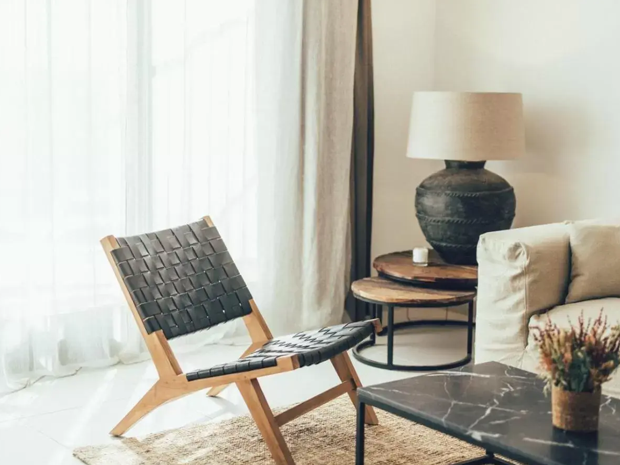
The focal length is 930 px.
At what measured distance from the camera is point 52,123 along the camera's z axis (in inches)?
147

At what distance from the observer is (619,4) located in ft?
13.6

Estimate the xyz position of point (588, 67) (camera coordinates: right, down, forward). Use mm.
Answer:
(1260, -747, 4285)

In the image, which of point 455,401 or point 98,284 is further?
point 98,284

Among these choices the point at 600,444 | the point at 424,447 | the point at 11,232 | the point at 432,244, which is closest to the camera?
the point at 600,444

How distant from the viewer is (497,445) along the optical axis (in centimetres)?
228

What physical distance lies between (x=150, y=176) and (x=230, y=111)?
530mm

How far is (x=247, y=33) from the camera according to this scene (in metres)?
4.35

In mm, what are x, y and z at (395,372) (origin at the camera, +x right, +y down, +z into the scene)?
(368, 608, 4064)

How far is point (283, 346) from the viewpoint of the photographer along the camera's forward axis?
3128mm

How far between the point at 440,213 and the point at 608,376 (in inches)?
80.9

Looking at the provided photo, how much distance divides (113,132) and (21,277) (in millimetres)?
725

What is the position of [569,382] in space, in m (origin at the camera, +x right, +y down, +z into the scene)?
(0.63, 0.36, 2.30)

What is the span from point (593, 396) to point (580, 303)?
1.11 metres

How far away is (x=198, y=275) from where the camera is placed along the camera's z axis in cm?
339

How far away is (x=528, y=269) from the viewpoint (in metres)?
3.35

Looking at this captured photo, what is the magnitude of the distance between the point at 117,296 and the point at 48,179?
629mm

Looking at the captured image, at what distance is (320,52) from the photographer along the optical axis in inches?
176

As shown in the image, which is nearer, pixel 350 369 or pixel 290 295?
pixel 350 369

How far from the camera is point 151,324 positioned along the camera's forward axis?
10.2ft

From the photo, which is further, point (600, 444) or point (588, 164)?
point (588, 164)

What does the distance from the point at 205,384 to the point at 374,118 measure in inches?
92.9

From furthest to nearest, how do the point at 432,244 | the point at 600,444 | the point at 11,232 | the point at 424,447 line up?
the point at 432,244, the point at 11,232, the point at 424,447, the point at 600,444
